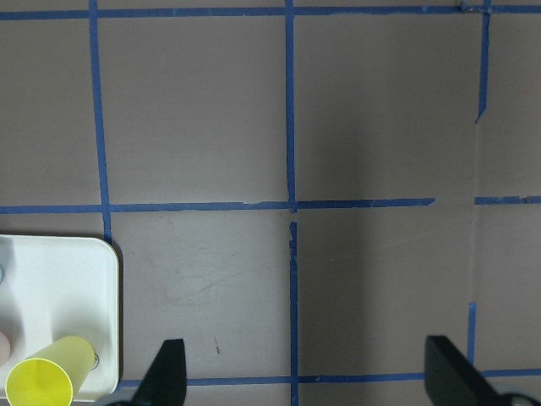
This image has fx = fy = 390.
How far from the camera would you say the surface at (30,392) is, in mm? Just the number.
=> 473
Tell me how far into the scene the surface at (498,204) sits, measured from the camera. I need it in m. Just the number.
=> 0.515
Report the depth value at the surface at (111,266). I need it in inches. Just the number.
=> 20.1
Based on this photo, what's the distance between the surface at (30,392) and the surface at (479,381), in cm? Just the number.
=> 53.5
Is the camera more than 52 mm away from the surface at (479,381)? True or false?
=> true
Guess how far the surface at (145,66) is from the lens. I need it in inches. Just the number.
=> 19.2
